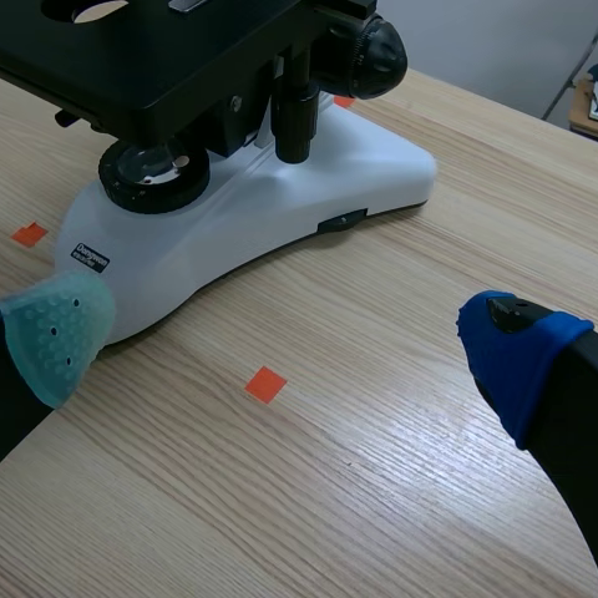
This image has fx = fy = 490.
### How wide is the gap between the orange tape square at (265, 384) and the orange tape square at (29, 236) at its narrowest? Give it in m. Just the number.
0.195

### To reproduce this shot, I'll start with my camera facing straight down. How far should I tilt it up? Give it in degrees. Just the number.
34

